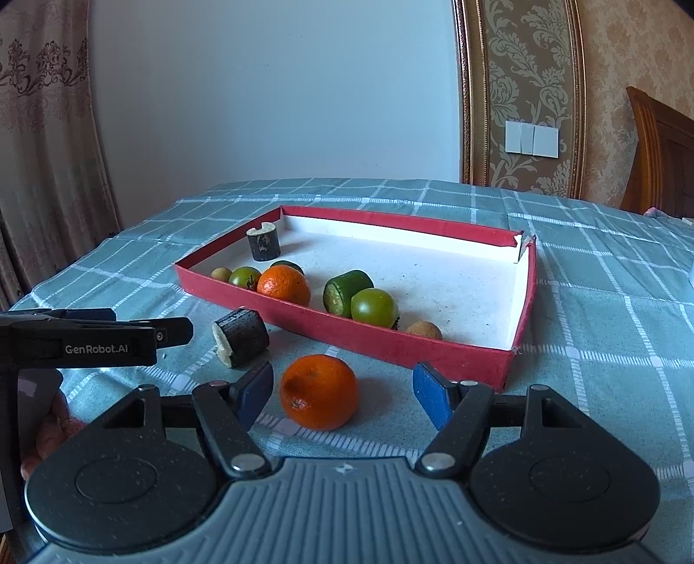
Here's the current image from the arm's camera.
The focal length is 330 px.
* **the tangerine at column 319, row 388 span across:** 4 centimeters
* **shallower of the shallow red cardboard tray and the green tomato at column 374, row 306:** The shallow red cardboard tray
